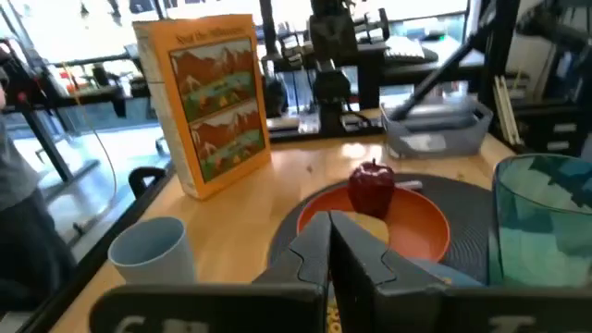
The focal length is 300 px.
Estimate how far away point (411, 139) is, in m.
0.588
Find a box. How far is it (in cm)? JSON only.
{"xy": [198, 52], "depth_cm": 47.9}
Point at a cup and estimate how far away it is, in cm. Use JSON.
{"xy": [149, 250], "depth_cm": 35.6}
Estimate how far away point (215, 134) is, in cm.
54.7
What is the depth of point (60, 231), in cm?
206.0
